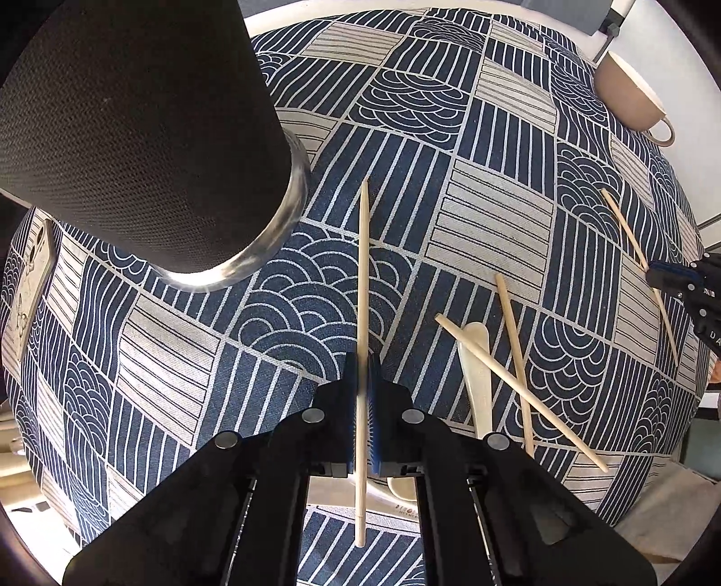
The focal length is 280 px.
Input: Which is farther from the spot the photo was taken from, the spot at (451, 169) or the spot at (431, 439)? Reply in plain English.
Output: Farther: the spot at (451, 169)
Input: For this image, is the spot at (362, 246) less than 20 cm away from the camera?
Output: yep
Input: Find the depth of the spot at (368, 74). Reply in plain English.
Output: The depth is 16.3 cm.
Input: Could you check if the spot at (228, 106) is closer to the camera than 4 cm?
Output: nope
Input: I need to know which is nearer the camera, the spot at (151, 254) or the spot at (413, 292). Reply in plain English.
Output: It's the spot at (151, 254).
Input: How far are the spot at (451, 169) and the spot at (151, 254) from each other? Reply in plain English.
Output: Just about 16.4 cm.
